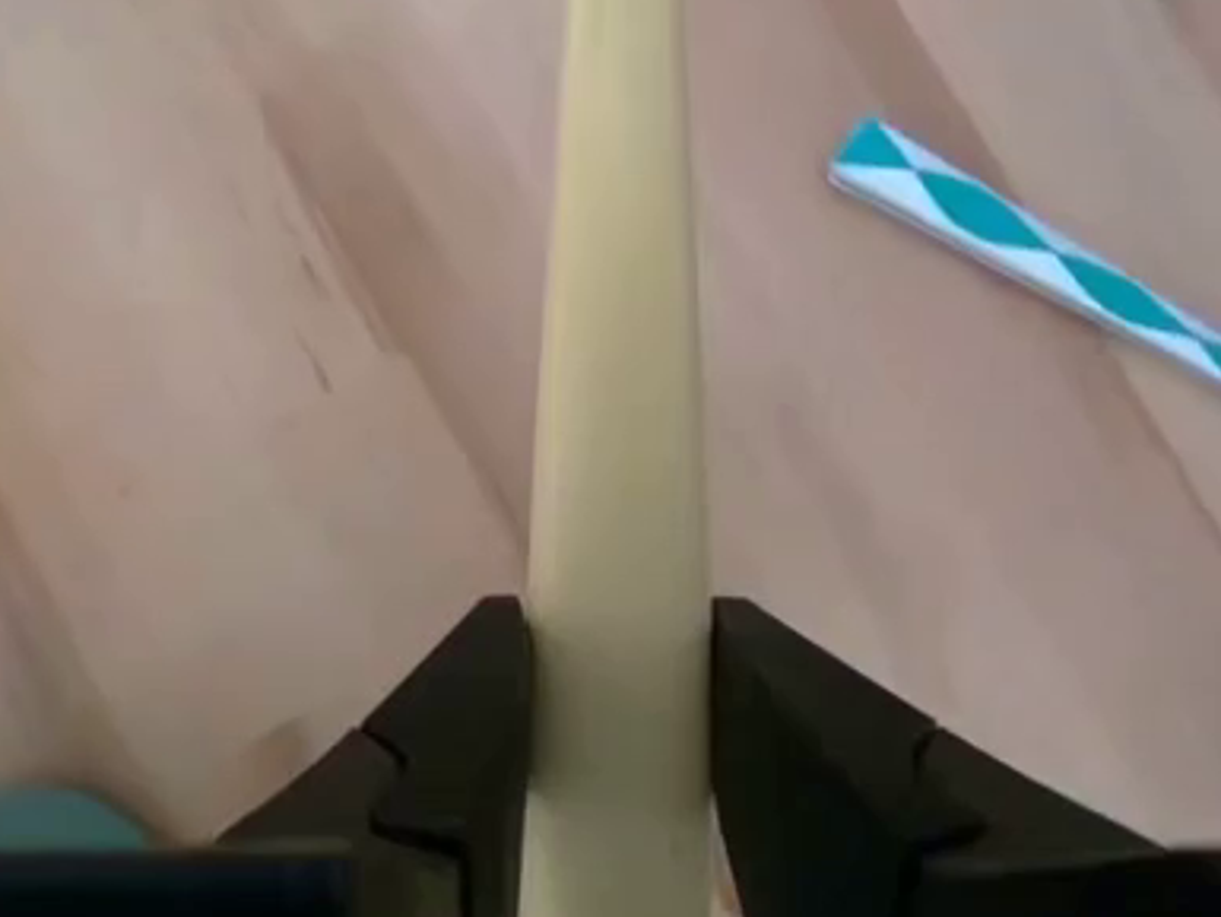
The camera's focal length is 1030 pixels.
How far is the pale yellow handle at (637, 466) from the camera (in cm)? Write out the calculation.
Actual size ≈ 1.6 cm
Endpoints: (536, 465), (698, 468)
Apparent size = √((698 − 536)² + (468 − 465)²) = 162 px
Distance = focal length × actual size ÷ apparent size = 1030 × 1.6 ÷ 162 = 10.2 cm
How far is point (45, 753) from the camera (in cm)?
26.6
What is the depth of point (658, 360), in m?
0.100
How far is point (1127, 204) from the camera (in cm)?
22.5
